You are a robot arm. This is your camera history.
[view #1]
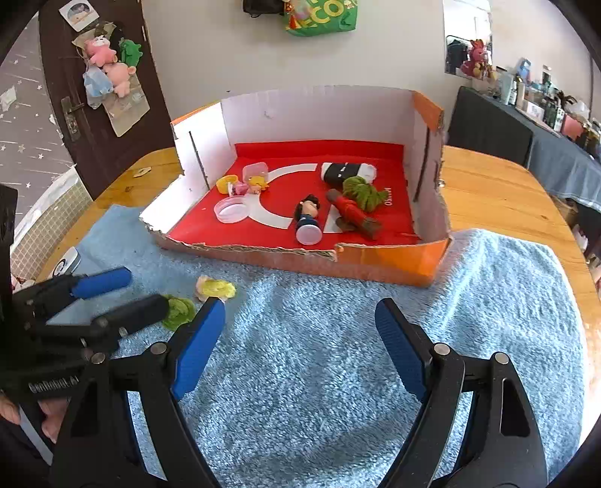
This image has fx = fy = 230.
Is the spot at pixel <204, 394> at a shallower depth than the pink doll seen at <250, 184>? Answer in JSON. {"answer": true}
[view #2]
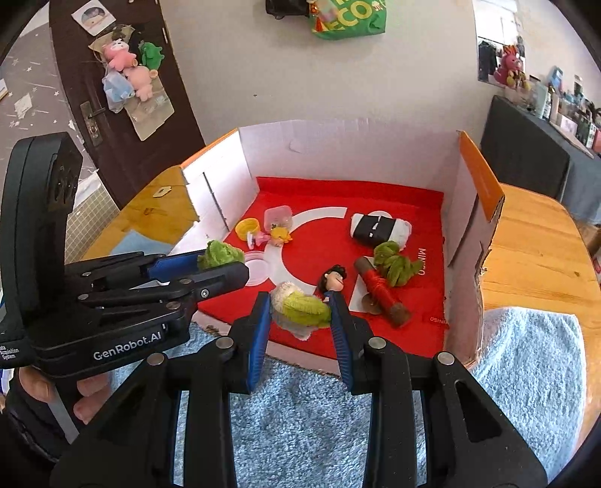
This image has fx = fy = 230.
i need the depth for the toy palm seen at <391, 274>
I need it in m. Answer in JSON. {"answer_m": 0.179}
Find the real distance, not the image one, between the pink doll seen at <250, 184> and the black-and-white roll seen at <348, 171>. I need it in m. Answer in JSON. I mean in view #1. {"answer_m": 0.114}
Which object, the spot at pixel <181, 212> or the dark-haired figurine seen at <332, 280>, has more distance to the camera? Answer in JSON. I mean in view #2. {"answer": "spot at pixel <181, 212>"}
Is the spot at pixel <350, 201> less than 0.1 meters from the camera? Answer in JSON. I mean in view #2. {"answer": false}
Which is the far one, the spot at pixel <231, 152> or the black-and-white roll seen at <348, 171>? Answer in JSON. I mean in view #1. {"answer": "spot at pixel <231, 152>"}
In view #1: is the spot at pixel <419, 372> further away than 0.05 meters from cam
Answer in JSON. {"answer": true}
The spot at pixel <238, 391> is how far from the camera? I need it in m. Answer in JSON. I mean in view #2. {"answer_m": 0.063}
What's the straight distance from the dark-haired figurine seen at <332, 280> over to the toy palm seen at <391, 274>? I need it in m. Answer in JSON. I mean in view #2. {"answer_m": 0.049}
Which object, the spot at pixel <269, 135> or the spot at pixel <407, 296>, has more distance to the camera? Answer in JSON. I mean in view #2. {"answer": "spot at pixel <269, 135>"}
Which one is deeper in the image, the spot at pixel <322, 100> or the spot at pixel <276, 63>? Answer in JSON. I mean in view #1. {"answer": "spot at pixel <276, 63>"}
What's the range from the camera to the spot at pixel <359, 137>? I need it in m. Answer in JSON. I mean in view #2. {"answer_m": 0.234}
